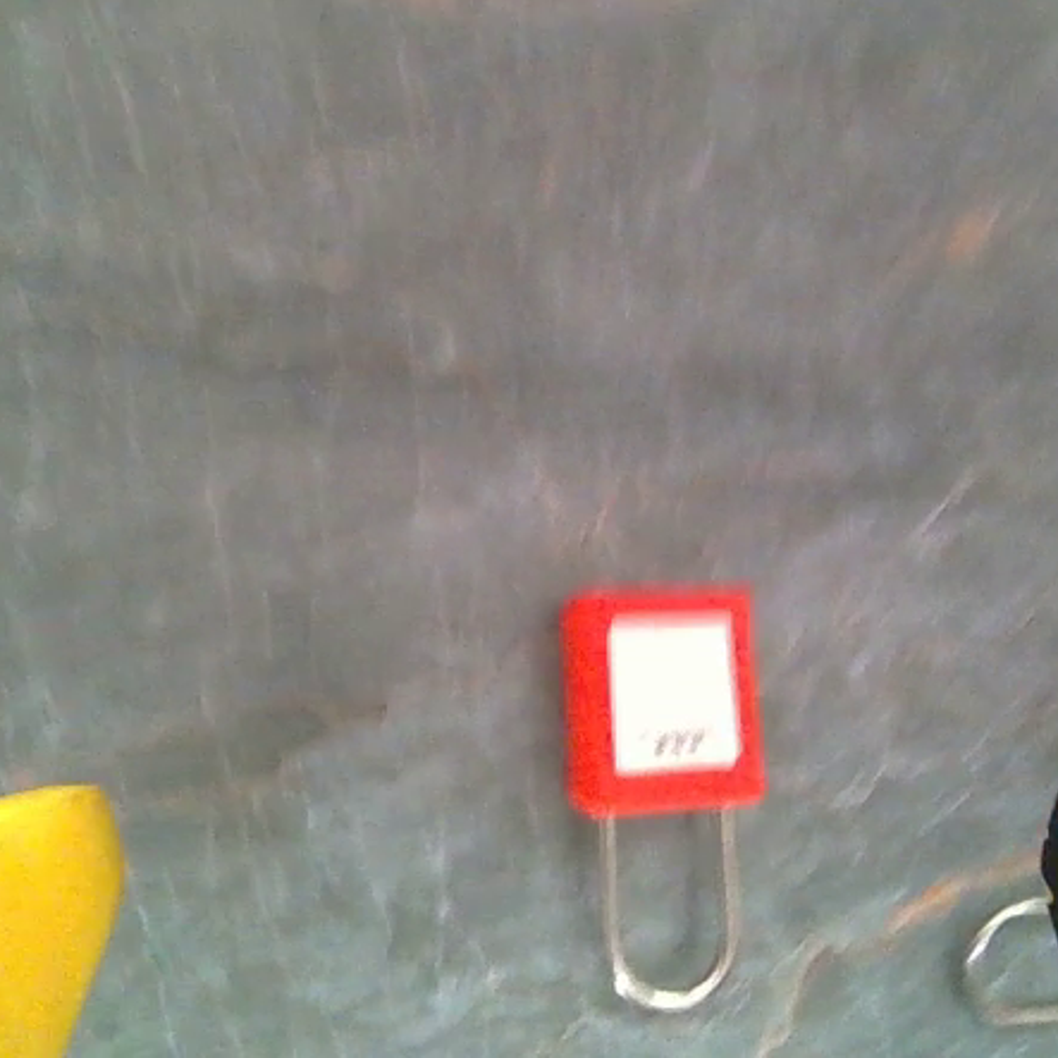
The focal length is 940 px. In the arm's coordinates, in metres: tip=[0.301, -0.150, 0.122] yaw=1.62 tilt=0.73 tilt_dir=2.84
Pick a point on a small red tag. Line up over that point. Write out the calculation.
Small red tag: at (660, 662)
Going straight down, the gripper lands at: (429, 767)
Gap right in the image ≈ 0.045 m
Gap up in the image ≈ 0.022 m
Image right, in the arm's axes = (cos(yaw), sin(yaw)) = (cos(1.62), sin(1.62)) = (-0.049, 0.999)
Image up, in the arm's axes = (-sin(yaw), cos(yaw)) = (-0.999, -0.049)
Move = gap right · image right + gap up · image up = 0.045 · (-0.049, 0.999) + 0.022 · (-0.999, -0.049) = (-0.024, 0.044) m
Target = tip + move = (0.301, -0.150) + (-0.024, 0.044) = (0.277, -0.106) m
Length of the move = √((-0.024)² + 0.044²) = 0.050 m
Lined up before the move (within 0.02 m)? 0.050 ≥ 0.02, so no
